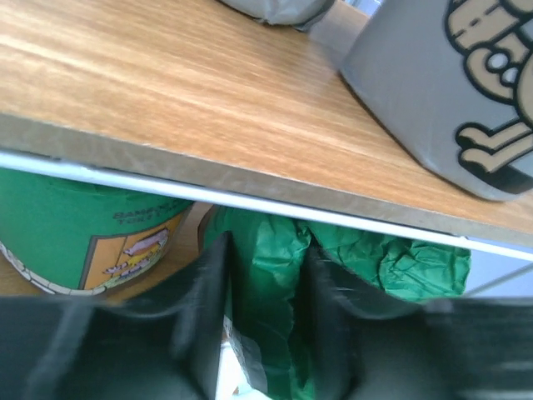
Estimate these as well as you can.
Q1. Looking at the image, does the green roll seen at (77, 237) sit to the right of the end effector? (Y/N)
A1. N

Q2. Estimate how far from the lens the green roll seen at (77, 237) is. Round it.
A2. about 13 centimetres

